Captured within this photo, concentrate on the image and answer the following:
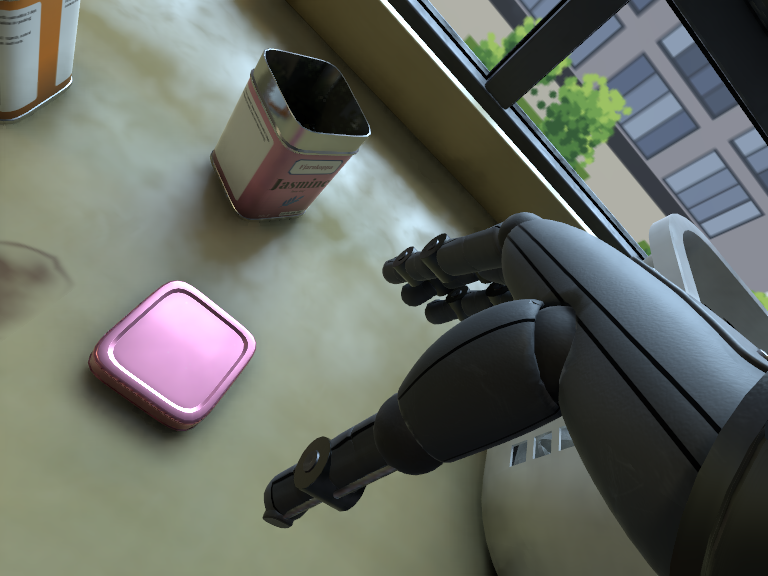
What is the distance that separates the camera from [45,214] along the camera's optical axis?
0.267 m

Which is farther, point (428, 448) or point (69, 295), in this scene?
point (69, 295)

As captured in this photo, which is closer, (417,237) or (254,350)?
(254,350)

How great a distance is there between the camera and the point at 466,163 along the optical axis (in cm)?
59.5

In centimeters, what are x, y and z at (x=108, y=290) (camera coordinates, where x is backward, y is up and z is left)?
(-27.1, -0.2, 17.8)

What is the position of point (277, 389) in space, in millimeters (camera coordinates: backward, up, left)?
(-312, -75, 79)

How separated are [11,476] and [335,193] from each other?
0.333m

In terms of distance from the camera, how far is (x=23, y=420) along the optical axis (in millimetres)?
219

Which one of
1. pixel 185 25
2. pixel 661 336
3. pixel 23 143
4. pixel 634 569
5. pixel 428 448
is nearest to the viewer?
pixel 661 336

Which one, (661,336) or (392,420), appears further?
(392,420)

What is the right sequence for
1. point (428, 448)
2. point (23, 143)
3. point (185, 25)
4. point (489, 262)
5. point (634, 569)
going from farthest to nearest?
point (185, 25), point (23, 143), point (634, 569), point (489, 262), point (428, 448)

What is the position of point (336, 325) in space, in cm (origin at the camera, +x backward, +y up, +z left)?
(-37.0, -3.3, 4.2)

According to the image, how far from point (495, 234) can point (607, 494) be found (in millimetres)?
77

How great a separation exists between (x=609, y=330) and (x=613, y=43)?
1.422 metres

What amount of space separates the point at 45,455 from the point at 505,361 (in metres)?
0.255

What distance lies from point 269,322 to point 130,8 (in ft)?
1.046

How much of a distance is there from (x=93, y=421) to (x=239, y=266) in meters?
0.144

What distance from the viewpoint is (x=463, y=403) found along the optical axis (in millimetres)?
81

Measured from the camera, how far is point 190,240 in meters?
0.320

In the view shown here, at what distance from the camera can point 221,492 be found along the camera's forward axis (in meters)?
0.261

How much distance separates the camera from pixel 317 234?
1.322ft

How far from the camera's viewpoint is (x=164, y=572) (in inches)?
8.97

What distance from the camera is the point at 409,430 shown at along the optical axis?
0.293 ft
